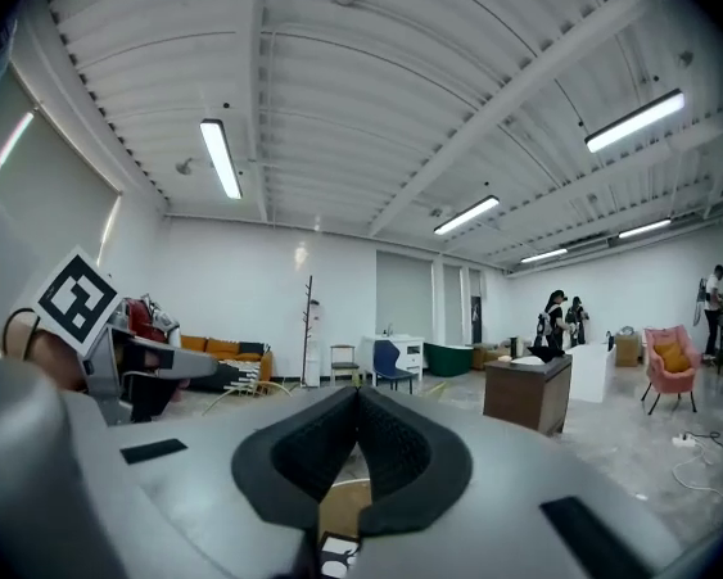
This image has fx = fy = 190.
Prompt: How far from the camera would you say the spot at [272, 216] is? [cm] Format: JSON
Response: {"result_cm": 313}

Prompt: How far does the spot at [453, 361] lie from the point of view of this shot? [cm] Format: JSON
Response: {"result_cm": 343}

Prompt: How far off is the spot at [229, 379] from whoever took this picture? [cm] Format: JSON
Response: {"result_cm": 210}

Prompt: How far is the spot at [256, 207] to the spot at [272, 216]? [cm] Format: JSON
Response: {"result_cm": 34}

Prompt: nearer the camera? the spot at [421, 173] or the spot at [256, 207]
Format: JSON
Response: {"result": "spot at [421, 173]"}

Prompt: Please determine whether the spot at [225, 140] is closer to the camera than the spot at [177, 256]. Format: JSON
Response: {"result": true}

